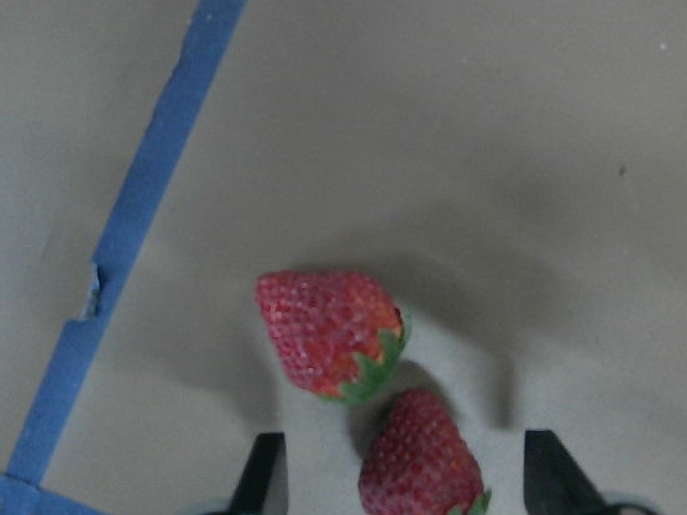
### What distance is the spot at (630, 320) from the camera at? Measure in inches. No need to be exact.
I'd say 6 in.

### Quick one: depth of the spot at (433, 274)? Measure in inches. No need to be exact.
Looks like 6 in.

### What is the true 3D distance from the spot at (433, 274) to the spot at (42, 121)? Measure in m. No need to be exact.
My estimate is 0.10 m.

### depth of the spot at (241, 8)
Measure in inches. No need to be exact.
5 in, roughly.

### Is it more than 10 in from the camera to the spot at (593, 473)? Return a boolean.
false

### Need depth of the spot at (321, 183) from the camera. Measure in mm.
Estimated at 145 mm.

